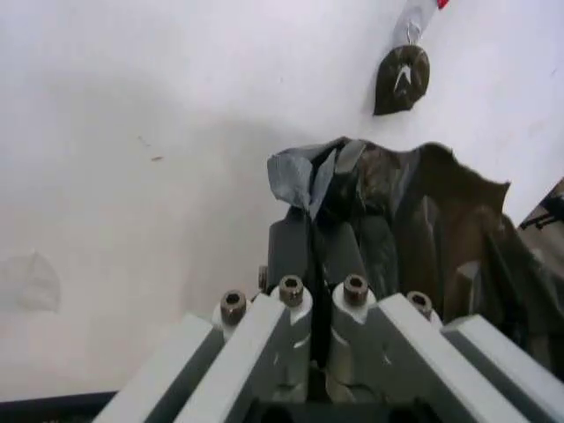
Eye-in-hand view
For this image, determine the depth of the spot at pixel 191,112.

29 cm

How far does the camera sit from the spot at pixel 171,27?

25 cm

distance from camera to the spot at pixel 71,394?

48 cm

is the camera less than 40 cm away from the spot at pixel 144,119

Yep

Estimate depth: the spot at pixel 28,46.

23 cm

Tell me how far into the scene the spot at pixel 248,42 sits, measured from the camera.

27 cm

